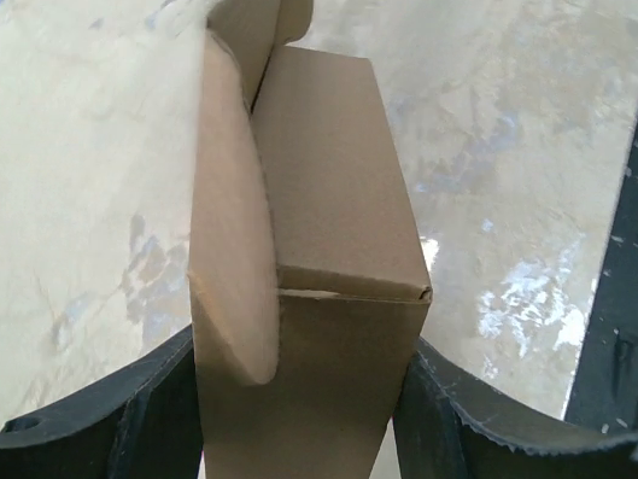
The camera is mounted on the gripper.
(1) Please tell me the depth of the point at (407, 356) as seen from the camera. [inches] Round it.
Solution: Roughly 4 inches from the viewpoint.
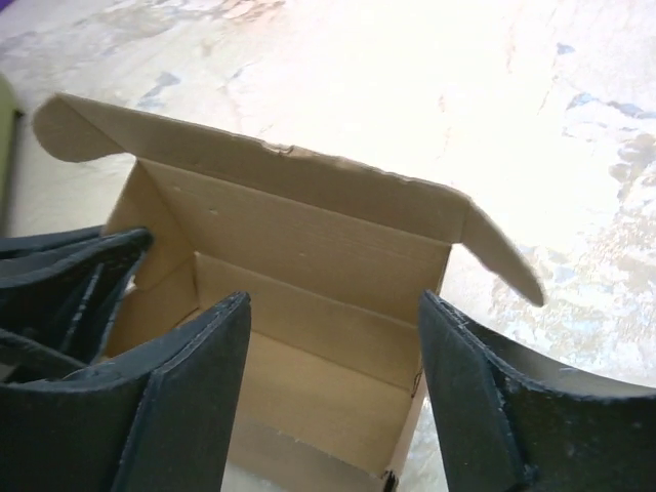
(2) Please tell me the depth of the point at (142, 373) as seen from the camera. [inches] Round it.
Solution: Roughly 3 inches from the viewpoint.
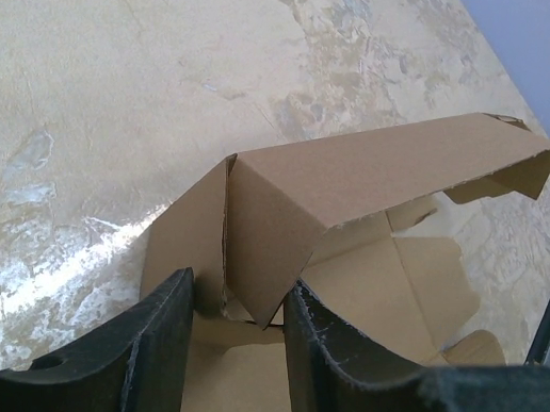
(3) Please tell me the depth of the point at (44, 86) as seen from the camera. [inches] Round it.
Solution: Roughly 8 inches from the viewpoint.
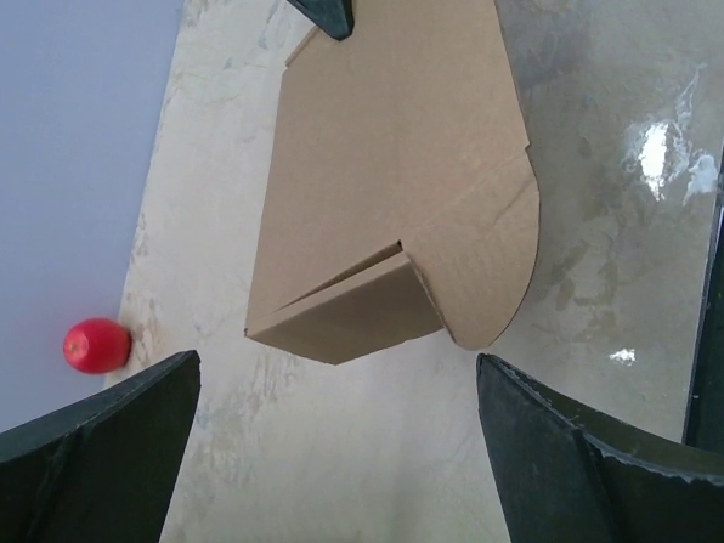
(4) Please tell me the depth of the point at (180, 276) as seen from the camera. [inches] Round it.
Solution: Roughly 23 inches from the viewpoint.
